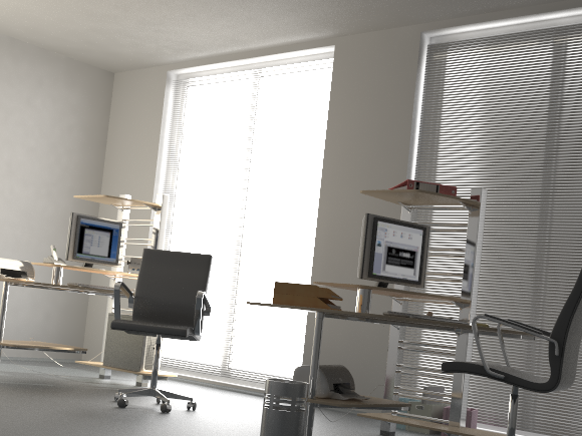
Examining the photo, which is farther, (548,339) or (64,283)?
(64,283)

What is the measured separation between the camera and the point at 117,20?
7.46m

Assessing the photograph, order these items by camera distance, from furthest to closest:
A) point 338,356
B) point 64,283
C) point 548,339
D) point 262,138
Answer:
point 64,283 > point 262,138 > point 338,356 > point 548,339

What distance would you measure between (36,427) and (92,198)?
10.2 feet

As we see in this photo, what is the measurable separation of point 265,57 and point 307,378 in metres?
4.10

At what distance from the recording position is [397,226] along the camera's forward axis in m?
5.23

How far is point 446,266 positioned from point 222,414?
2.00 m

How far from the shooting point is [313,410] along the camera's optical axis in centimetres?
438

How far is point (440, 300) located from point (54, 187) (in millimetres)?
4580

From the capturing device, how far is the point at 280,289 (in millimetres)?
4555

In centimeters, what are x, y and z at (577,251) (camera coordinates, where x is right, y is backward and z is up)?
(187, -595, -22)

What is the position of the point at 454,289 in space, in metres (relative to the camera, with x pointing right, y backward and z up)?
(1.17, -6.46, -0.51)

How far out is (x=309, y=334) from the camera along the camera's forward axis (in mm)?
7106

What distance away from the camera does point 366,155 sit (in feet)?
23.1

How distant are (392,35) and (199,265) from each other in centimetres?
245

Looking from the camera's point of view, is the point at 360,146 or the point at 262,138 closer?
the point at 360,146

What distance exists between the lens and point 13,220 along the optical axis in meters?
8.21

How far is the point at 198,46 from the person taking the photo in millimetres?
7993

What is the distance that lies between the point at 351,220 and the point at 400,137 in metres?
0.74

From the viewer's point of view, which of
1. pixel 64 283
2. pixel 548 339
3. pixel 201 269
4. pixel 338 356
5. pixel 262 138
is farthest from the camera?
pixel 64 283

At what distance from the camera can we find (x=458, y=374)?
209 inches

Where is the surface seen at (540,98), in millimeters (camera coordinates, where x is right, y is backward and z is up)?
(1703, -6289, 813)

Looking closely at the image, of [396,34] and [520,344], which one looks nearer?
[520,344]
